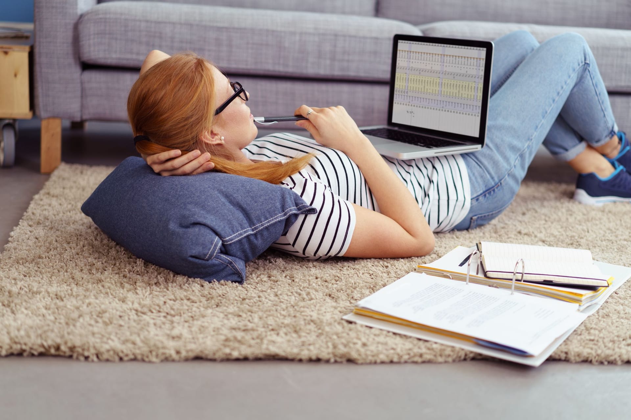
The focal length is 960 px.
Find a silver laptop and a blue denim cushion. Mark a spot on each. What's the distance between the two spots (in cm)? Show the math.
Silver laptop: at (435, 97), depth ≈ 213.2 cm
Blue denim cushion: at (192, 217), depth ≈ 162.2 cm
Difference across the image ≈ 54.5 cm
Depth difference = 213.2 − 162.2 = 51.0 cm
Total distance = √(difference across the image² + depth difference²) = √(54.5² + 51.0²) = 74.6 cm
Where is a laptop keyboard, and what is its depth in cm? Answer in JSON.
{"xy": [410, 138], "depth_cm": 213.0}
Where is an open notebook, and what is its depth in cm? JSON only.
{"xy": [541, 264], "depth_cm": 172.1}
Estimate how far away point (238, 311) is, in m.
1.593
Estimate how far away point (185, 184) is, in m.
1.671
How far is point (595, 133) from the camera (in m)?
2.348
